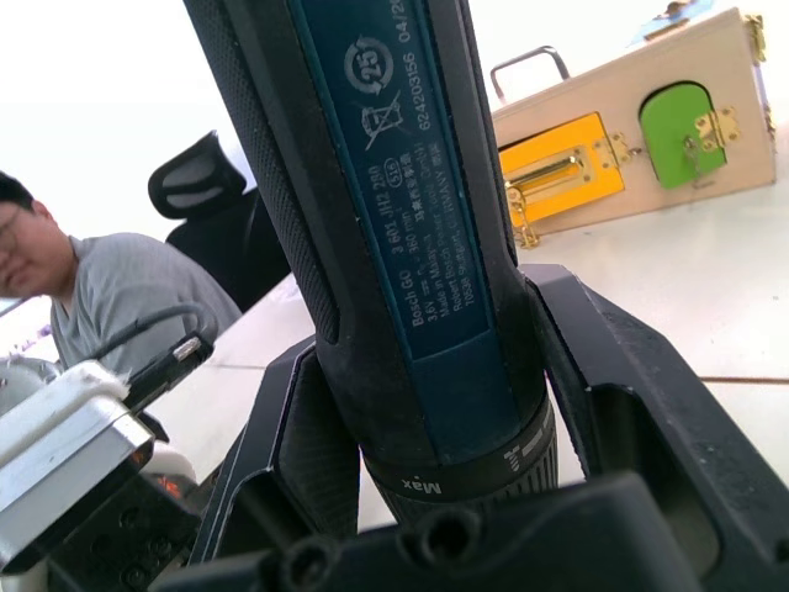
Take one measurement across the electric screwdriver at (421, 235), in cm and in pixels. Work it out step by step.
Physical size ≈ 3.1 cm
Edge pixels: (290, 263), (507, 217)
Size in the image = √((507 − 290)² + (263 − 217)²) = 222 px
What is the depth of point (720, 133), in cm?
32.1
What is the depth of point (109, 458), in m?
0.10
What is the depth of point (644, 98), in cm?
32.6
